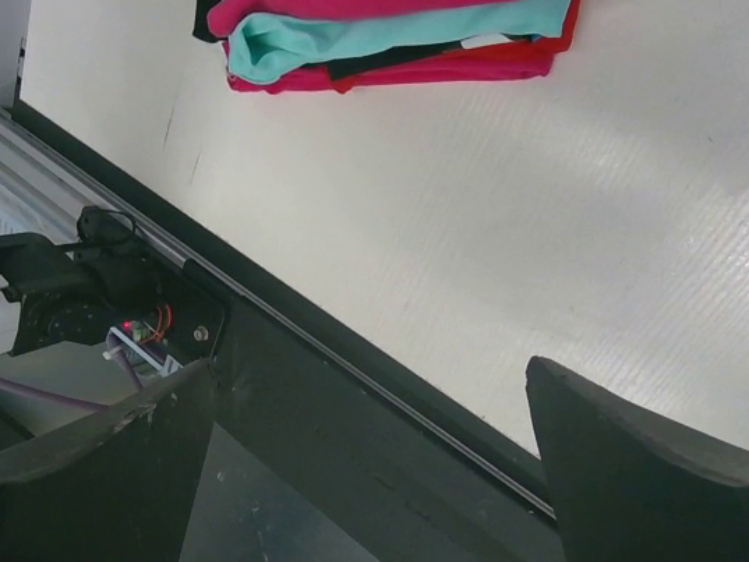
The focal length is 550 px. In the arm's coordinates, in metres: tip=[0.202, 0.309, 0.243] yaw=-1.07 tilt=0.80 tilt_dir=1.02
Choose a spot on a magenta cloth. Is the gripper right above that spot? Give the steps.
Magenta cloth: pixel (434, 70)
Where the gripper would land: (540, 264)
Gap right in the image ≈ -0.065 m
Gap up in the image ≈ 0.120 m
Image right, in the arm's axes = (cos(yaw), sin(yaw)) = (cos(-1.07), sin(-1.07)) = (0.480, -0.877)
Image up, in the arm's axes = (-sin(yaw), cos(yaw)) = (0.877, 0.480)
Move = gap right × image right + gap up × image up = -0.065 × (0.480, -0.877) + 0.120 × (0.877, 0.480) = (0.074, 0.115) m
New position = tip + move = (0.202, 0.309) + (0.074, 0.115) = (0.276, 0.424) m
Length of the move = √(0.074² + 0.115²) = 0.137 m
Lined up (within 0.02 m)? 0.137 ≥ 0.02, so no
